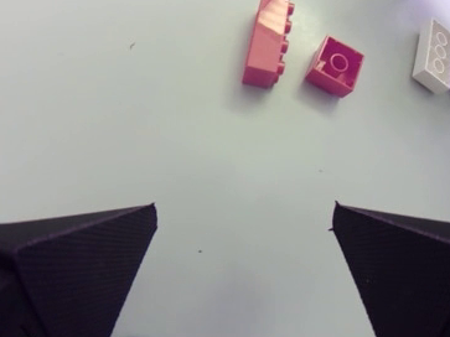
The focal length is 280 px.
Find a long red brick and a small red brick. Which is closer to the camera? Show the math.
Long red brick: pixel (268, 37), depth ≈ 16.8 cm
Small red brick: pixel (336, 67), depth ≈ 18.8 cm
Compare the depths: 16.8 < 18.8
Closer: long red brick
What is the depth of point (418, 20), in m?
0.220
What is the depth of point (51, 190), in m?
0.172
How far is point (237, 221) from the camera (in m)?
0.181
